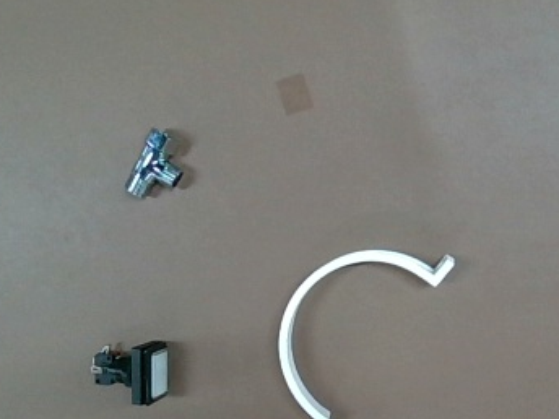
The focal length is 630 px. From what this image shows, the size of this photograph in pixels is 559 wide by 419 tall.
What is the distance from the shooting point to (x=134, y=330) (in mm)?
570

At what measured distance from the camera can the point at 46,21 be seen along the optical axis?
1.906 feet

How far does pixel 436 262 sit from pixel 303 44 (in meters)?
0.214

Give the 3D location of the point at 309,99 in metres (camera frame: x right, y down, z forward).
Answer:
(0.027, -0.091, 0.545)

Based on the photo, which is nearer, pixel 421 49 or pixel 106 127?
pixel 421 49

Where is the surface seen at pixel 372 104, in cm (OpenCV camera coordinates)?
(8.0, -8.7, 53.6)

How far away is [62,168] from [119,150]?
0.172ft

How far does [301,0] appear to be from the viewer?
1.790 feet

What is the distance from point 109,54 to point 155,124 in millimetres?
69

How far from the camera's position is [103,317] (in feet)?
1.886

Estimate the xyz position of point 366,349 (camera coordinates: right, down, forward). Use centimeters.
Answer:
(7.6, 12.3, 53.6)

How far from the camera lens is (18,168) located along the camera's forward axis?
586 millimetres

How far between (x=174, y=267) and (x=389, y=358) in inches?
7.99

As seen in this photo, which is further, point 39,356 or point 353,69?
point 39,356

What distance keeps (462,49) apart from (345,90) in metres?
0.102

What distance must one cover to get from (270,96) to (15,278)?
0.906ft

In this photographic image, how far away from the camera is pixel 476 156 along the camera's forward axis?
52.1 centimetres

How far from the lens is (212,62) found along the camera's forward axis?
0.558 metres

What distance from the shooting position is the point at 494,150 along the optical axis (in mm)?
519

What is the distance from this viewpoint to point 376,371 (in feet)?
1.755

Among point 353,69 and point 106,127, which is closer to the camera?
point 353,69
